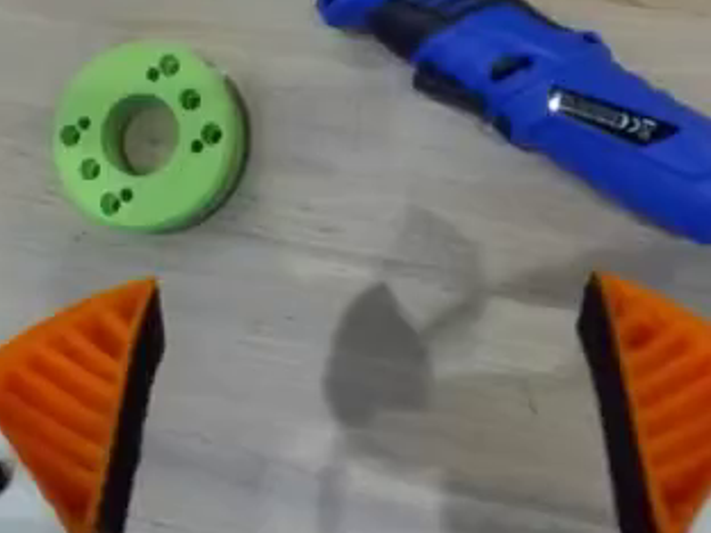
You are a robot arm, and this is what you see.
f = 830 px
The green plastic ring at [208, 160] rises 21 millimetres from the tabletop.
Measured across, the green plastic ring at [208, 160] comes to 92 millimetres.
